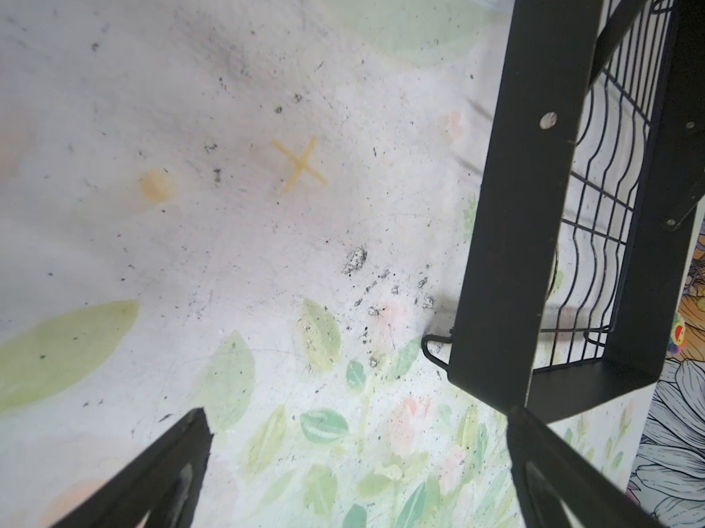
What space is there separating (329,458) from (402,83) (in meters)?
0.217

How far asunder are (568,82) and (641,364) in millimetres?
325

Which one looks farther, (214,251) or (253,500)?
(253,500)

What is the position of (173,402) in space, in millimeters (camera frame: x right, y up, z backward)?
(-81, -58, -141)

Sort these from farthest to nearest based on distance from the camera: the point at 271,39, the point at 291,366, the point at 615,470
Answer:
the point at 615,470, the point at 291,366, the point at 271,39

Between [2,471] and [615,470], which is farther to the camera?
[615,470]

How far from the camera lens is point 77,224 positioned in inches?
4.52

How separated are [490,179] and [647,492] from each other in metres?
0.797

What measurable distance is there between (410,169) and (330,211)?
0.201 feet

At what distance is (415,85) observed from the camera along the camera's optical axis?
7.15 inches

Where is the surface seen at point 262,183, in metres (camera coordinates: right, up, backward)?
(-0.043, 0.036, -0.146)

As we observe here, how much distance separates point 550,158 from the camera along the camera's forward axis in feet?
0.508

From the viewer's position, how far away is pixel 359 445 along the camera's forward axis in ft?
0.665

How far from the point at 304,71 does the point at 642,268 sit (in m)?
0.402

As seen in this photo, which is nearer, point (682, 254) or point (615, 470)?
point (682, 254)

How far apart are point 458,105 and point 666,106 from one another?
304mm

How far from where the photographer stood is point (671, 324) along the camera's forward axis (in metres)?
0.308

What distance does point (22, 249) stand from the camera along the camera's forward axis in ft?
0.356

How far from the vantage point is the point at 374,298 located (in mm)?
190

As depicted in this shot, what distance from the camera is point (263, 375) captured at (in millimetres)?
161

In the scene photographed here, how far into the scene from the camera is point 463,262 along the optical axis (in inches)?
9.03

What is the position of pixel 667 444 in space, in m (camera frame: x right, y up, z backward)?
(0.621, -0.333, -0.594)

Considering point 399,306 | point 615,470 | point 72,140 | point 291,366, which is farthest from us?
point 615,470
